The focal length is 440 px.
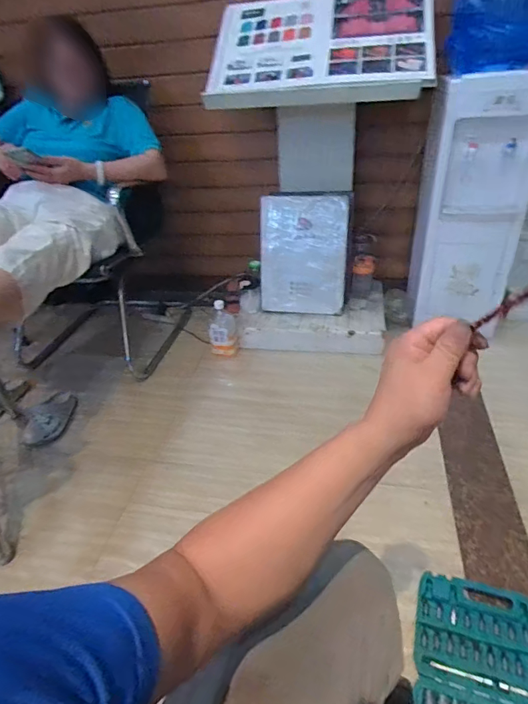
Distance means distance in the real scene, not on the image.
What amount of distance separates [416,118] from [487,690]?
166.3cm

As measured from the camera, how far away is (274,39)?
1.437 m

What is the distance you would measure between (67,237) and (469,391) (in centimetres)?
121.1

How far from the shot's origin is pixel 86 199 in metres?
1.444

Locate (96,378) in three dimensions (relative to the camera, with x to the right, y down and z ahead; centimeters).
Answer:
(-55.5, 8.9, 146.5)

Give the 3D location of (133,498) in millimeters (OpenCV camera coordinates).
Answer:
(-327, 365, 1109)

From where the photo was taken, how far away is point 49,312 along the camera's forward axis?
65.21 inches

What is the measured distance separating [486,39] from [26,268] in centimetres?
135.3

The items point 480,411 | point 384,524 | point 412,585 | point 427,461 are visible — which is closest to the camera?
point 412,585

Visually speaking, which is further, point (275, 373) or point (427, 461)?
point (275, 373)

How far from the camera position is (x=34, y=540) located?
3.401 ft

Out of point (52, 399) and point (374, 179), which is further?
point (374, 179)

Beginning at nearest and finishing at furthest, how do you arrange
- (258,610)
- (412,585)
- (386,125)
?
(258,610) < (412,585) < (386,125)

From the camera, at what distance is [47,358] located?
1.641 metres

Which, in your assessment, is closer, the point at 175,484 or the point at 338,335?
the point at 175,484

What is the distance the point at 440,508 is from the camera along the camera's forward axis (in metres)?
1.069

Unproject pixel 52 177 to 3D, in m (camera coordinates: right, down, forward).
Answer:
(-0.705, -0.579, 1.477)

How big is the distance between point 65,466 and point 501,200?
1.543 metres

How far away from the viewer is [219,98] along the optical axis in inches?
57.16

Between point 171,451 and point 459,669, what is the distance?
2.491ft

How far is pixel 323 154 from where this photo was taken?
5.654 ft

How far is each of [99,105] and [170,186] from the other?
17.61 inches

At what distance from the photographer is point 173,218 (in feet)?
5.798
